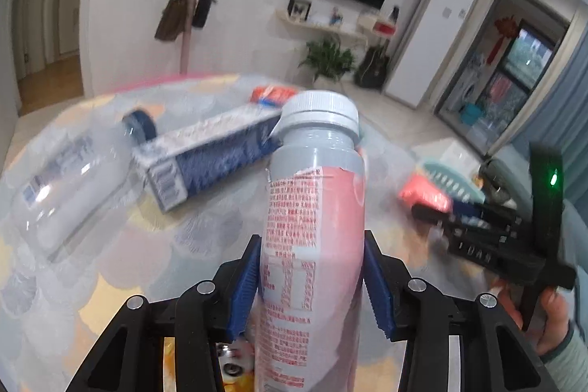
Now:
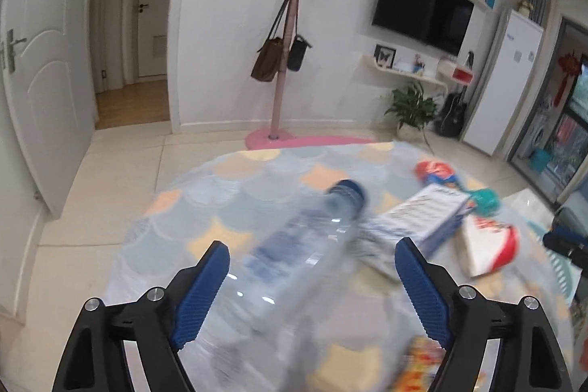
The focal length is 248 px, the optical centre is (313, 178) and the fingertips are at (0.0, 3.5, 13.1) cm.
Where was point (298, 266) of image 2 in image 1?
[58, 191]
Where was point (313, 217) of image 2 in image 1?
[81, 145]
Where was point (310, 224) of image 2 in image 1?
[75, 151]
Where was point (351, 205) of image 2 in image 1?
[129, 131]
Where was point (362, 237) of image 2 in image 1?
[130, 161]
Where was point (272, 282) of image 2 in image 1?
[33, 205]
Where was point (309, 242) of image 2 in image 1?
[70, 168]
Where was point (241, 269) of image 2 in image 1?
[20, 195]
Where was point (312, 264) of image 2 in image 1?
[73, 190]
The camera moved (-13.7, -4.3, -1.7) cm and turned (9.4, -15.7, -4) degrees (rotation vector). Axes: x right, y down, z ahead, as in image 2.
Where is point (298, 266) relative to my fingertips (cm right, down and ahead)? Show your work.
Match in image 1: (58, 191)
Lens distortion: too large to triangulate
Depth by eye ≈ 15.7 cm
Right of the camera ≈ -1.0 cm
Down from the camera ≈ 5.8 cm
Offset = (right, down, depth) − fingertips = (-1.0, 5.8, 15.7) − (0.0, 3.5, 13.1) = (-1.0, 2.3, 2.6) cm
Would closing now pinch that exact spot? no
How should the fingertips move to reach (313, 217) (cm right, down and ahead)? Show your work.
Match in image 1: (81, 145)
Lens distortion: too large to triangulate
Depth by eye ≈ 19.2 cm
Right of the camera = (x − centre x) × depth ÷ focal length = (313 − 313) × 19.2 ÷ 248 = 0.0 cm
Down from the camera = (y − centre y) × depth ÷ focal length = (217 − 178) × 19.2 ÷ 248 = 3.0 cm
Offset = (right, down, depth) − fingertips = (0.0, 3.0, 19.2) − (0.0, 3.5, 13.1) = (0.0, -0.5, 6.1) cm
Would closing now pinch that exact spot? no
